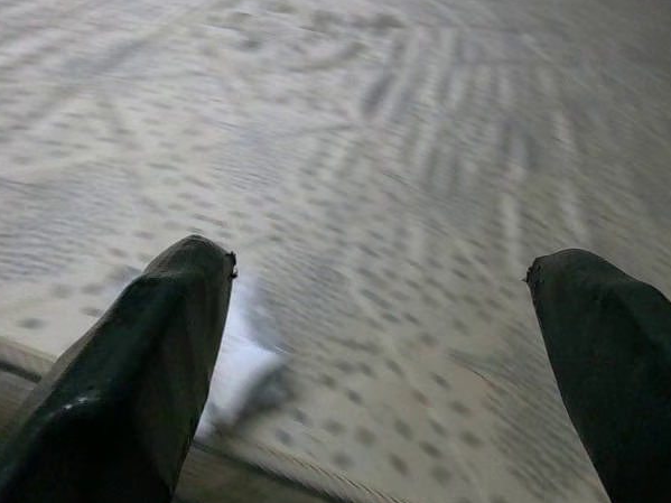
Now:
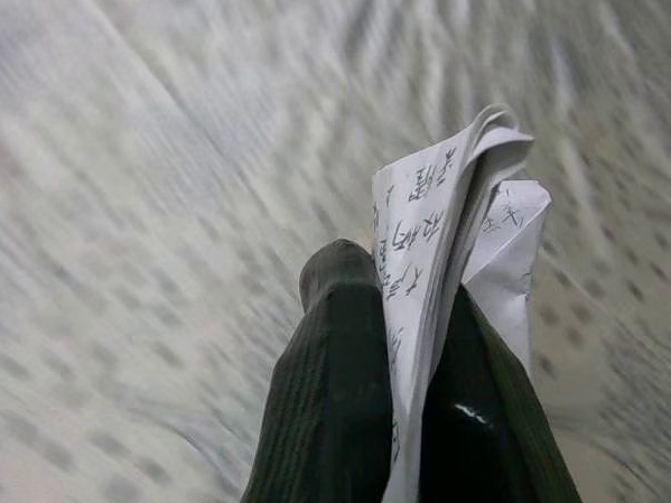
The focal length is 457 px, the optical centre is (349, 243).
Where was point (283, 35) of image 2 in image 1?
[326, 90]
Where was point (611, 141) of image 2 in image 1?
[541, 205]
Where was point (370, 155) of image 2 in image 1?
[372, 178]
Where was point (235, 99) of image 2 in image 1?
[286, 124]
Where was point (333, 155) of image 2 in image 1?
[347, 173]
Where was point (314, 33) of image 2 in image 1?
[347, 92]
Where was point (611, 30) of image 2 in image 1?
[561, 134]
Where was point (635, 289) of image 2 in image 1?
hidden
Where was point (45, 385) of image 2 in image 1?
hidden
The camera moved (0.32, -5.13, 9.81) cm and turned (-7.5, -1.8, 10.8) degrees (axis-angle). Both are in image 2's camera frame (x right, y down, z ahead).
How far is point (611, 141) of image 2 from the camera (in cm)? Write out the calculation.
In image 1: (541, 205)
Lens distortion: small
With the camera's turn undone = (541, 205) rotated by (7.5, 1.8, -10.8) degrees = (546, 105)
Disparity in x = 546 − 611 = -65 px
Pixels from centre = 546 − 349 = 197 px
Depth = (focal length × move right − pixels from centre × move ahead) / disparity = (457 × 0.32 − 197 × 9.81) / (-65) = (146.24 − 1932.57) / (-65) = -1786.33 / (-65) = 27.5 cm
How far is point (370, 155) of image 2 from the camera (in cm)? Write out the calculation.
In image 1: (372, 178)
Lens distortion: small
With the camera's turn undone = (372, 178) rotated by (7.5, 1.8, -10.8) degrees = (368, 111)
Disparity in y = 111 − 155 = -44 px
Pixels from centre = 111 − 243 = -132 px
Depth = (focal length × move down − pixels from centre × move ahead) / disparity = (457 × (-5.13) − (-132) × 9.81) / (-44) = (-2344.41 − (-1294.92)) / (-44) = -1049.49 / (-44) = 23.9 cm
